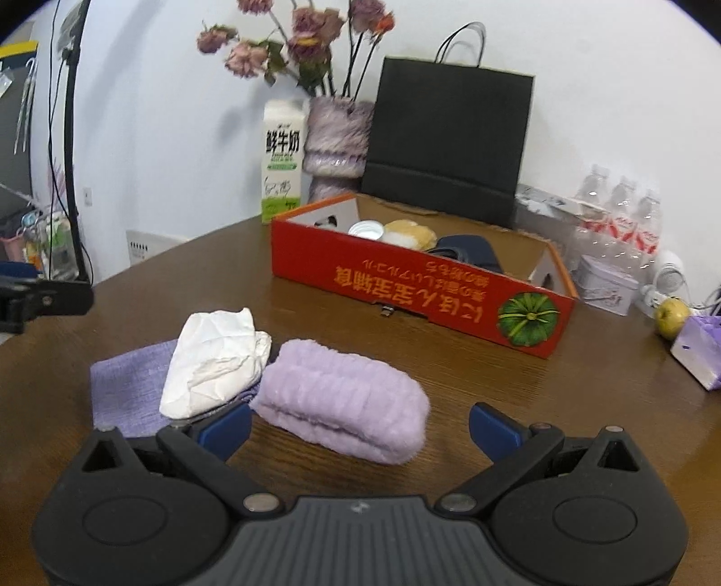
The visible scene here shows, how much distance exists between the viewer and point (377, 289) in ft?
1.114

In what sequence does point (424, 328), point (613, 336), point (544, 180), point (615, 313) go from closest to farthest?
point (424, 328), point (613, 336), point (615, 313), point (544, 180)

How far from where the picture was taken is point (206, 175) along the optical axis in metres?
0.786

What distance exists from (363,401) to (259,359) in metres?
0.098

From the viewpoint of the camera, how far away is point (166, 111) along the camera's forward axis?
0.731 metres

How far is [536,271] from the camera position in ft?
1.492

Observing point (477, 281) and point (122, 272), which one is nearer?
point (477, 281)

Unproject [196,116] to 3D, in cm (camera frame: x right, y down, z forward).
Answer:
(-45.2, -57.4, 70.9)

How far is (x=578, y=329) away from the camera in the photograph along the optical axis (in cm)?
36.6

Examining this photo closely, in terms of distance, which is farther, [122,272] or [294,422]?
[122,272]

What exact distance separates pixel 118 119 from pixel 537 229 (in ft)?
4.472

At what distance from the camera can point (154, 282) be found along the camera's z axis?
352 mm

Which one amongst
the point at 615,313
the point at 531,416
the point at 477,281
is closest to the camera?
the point at 531,416

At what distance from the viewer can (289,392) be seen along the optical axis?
0.176 meters

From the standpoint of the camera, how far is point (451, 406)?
0.775 ft

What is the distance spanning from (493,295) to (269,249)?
0.322m

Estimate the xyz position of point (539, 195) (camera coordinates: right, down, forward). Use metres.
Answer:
(0.277, -0.201, 0.439)

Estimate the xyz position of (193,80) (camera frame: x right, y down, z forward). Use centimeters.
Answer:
(-46.2, -67.8, 65.7)

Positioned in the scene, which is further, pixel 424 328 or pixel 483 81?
pixel 483 81

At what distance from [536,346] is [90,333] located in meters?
0.441

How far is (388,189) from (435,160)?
9.3 centimetres

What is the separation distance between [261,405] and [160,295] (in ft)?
0.772

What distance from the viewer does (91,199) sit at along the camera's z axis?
105.9 centimetres
